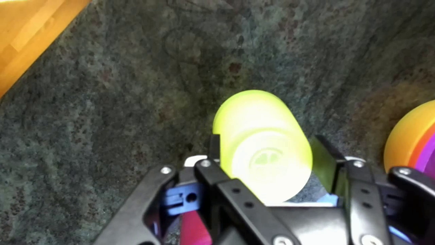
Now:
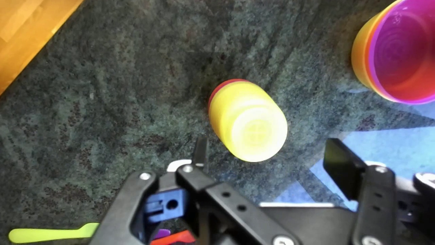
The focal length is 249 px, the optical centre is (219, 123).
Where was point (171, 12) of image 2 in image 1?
[140, 86]
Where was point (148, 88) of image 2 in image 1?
[108, 176]
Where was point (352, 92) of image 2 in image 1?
hidden
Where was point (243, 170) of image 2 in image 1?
out of view
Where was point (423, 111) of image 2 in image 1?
out of view
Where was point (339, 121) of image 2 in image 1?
hidden
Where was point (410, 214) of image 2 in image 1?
on the gripper
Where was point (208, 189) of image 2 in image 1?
on the gripper
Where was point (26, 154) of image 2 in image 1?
out of view
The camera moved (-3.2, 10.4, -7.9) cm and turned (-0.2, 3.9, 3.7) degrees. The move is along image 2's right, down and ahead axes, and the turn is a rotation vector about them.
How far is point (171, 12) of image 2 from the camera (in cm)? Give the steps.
Match in image 1: (140, 86)
Lens distortion: small
With the camera's turn undone = (140, 86) rotated by (0.2, -3.9, -3.7) degrees = (119, 90)
Shift in y = 90 - 12 = 78 px
Pixels from centre = 90 - 123 = -33 px
Depth = (focal length * move down - pixels from centre * move ahead) / shift = (249 * 10.4 - (-33) * (-7.9)) / 78 = (2589.6 - 260.7) / 78 = 2328.9 / 78 = 29.9 cm
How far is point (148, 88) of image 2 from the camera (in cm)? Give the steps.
Match in image 1: (108, 176)
Lens distortion: small
With the camera's turn undone = (108, 176) rotated by (0.2, -3.9, -3.7) degrees = (91, 185)
Shift in y = 185 - 88 = 97 px
Pixels from centre = 185 - 123 = 62 px
Depth = (focal length * move down - pixels from centre * move ahead) / shift = (249 * 10.4 - 62 * (-7.9)) / 97 = (2589.6 - (-489.8)) / 97 = 3079.4 / 97 = 31.7 cm
